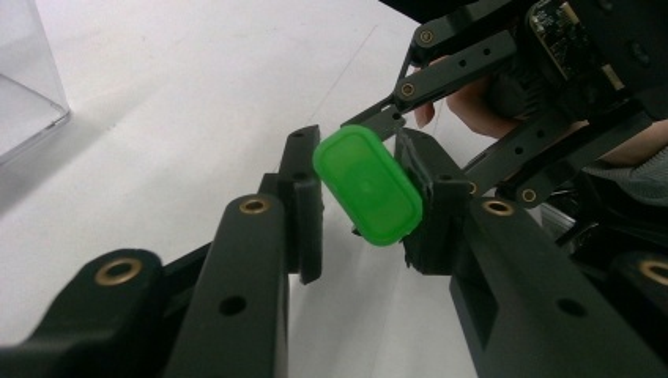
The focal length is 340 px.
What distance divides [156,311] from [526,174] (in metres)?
0.132

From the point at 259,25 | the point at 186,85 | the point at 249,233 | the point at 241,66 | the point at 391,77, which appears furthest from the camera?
the point at 391,77

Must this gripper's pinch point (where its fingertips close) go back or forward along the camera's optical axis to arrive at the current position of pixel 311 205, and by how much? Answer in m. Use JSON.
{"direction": "back", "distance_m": 0.022}

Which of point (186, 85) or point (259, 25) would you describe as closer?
point (186, 85)

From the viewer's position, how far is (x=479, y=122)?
0.614ft

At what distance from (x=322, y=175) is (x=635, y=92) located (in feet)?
0.393

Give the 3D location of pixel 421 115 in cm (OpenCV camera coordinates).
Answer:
(4.5, -3.8, 17.7)

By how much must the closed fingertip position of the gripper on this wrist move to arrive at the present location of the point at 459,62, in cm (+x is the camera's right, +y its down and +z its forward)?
(4.4, -4.5, 2.6)

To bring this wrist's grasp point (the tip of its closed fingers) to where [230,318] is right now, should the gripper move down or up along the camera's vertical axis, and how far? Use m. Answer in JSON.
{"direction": "down", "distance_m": 0.024}

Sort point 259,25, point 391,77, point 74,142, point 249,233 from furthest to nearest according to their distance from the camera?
point 391,77, point 259,25, point 74,142, point 249,233

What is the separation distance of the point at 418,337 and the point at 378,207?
124 millimetres

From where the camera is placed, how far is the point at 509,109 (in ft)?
0.572

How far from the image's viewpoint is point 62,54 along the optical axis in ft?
0.662

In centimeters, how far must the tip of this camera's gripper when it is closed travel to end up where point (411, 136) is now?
2.4

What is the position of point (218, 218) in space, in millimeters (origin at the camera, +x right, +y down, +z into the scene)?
(-61, 15, 179)

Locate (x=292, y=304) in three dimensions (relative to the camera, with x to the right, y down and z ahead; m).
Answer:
(-0.020, 0.056, 0.167)

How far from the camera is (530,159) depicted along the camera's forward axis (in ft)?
0.444

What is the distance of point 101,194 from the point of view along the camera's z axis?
164 mm

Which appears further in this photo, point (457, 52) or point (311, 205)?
point (457, 52)

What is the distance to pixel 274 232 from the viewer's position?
0.236 ft

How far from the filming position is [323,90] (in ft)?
0.887

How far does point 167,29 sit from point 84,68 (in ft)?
0.227

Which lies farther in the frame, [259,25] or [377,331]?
[259,25]

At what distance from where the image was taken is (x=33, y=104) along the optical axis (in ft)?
0.552

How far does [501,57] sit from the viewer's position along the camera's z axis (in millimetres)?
131

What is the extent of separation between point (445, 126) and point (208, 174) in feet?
0.679

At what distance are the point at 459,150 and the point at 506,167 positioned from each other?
16.7cm
